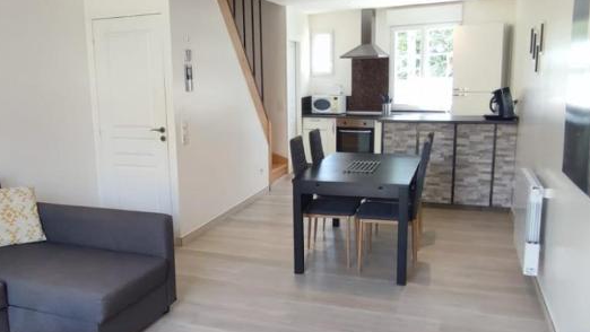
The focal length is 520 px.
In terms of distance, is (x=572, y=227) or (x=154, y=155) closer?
(x=572, y=227)

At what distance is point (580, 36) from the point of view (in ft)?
8.12

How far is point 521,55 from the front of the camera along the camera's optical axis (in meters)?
5.86

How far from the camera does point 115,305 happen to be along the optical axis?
2727 millimetres

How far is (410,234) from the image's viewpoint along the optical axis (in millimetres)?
4993

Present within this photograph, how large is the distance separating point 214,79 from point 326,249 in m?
1.99

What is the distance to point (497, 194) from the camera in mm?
5810

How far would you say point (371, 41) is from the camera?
8.09 metres

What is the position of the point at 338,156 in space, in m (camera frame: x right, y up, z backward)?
(0.40, 0.09, -5.07)

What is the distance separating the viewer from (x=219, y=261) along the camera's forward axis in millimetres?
4320

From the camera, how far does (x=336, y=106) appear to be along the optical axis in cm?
848

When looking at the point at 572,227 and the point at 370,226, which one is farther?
the point at 370,226

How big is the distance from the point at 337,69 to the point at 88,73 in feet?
15.3

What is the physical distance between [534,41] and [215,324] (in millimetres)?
3361

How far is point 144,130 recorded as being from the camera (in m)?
4.58

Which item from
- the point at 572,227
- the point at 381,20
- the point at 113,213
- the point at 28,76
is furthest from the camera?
the point at 381,20

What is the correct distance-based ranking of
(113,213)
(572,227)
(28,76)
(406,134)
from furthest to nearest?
(406,134) → (28,76) → (113,213) → (572,227)

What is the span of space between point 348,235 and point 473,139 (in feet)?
6.82

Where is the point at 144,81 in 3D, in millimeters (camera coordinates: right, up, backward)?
(-1338, 740, -4514)

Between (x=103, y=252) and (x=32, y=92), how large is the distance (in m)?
1.64

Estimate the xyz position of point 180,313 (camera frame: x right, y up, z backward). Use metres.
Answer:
(-0.76, -0.97, -3.35)

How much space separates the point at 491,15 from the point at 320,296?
215 inches

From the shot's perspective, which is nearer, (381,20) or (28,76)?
(28,76)
